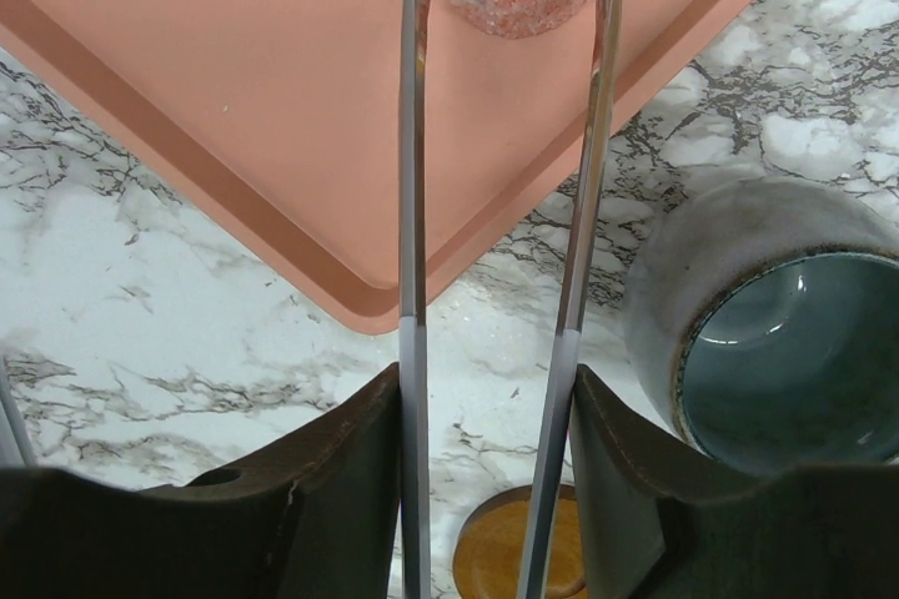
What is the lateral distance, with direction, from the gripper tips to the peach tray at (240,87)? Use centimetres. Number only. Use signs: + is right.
-9.7
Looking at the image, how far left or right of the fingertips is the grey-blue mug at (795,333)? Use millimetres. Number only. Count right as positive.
+123
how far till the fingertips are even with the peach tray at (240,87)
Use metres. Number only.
0.114
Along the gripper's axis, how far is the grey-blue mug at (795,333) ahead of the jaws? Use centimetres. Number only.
5.1
